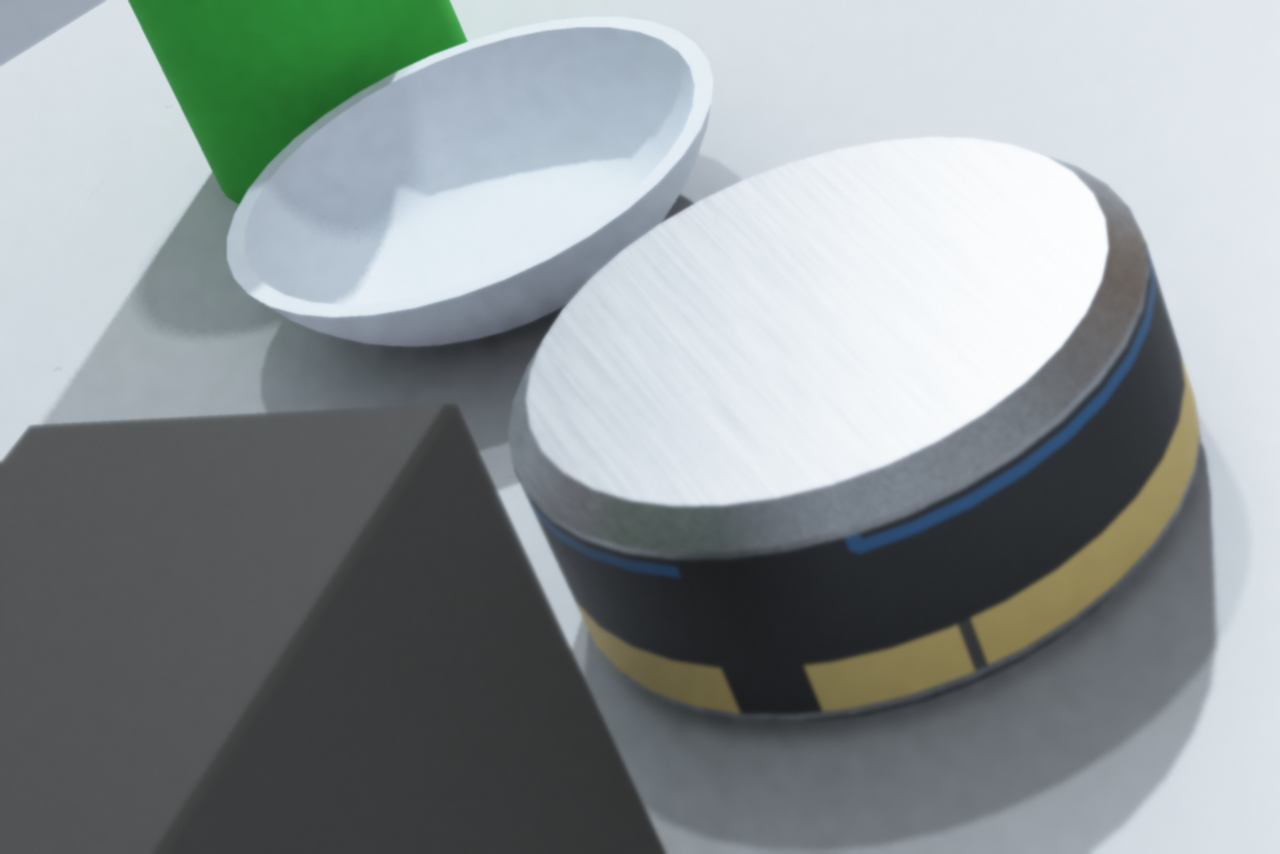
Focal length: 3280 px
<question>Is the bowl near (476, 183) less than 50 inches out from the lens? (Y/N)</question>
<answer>Y</answer>
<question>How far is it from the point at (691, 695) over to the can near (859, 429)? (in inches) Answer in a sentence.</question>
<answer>In the real scene, the point at (691, 695) and the can near (859, 429) are separated by 1.7 inches, point to point.</answer>
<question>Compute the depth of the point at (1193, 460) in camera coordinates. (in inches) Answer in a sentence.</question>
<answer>From where the picture was taken, the point at (1193, 460) is about 16.2 inches away.</answer>
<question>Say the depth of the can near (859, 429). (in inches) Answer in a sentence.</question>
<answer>The can near (859, 429) has a depth from the camera of 15.4 inches.</answer>
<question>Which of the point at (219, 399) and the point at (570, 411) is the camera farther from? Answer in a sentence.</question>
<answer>In this photo, of the point at (219, 399) and the point at (570, 411), the more distant one is the point at (219, 399).</answer>
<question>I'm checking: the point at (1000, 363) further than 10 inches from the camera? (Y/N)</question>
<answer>Y</answer>
